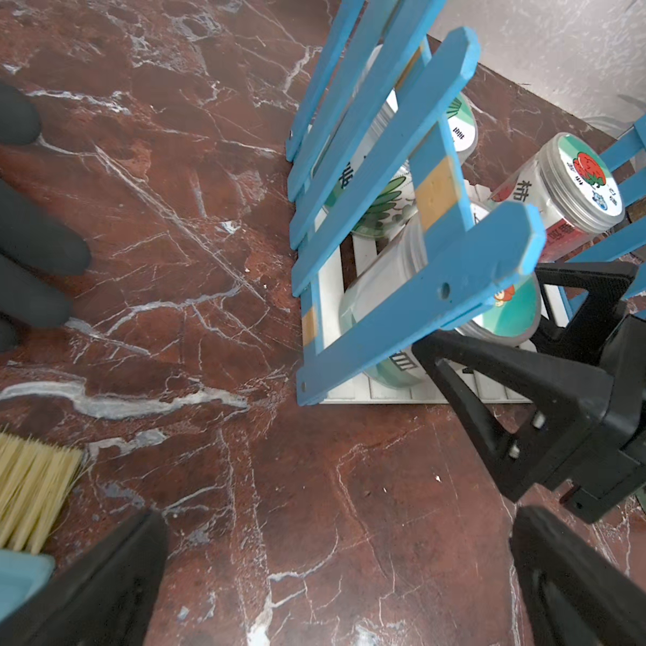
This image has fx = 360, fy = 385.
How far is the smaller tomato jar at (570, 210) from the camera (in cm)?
28.2
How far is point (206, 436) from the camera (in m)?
0.198
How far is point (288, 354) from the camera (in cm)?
23.6
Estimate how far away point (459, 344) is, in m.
0.161
